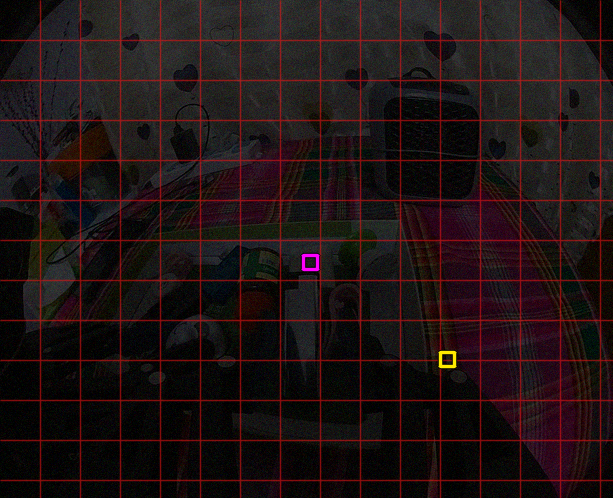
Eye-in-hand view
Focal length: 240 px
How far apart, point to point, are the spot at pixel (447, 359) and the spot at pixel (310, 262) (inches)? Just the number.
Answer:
4.5
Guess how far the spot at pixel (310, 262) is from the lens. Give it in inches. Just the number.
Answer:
6.5
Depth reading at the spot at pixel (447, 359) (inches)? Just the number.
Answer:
4.6
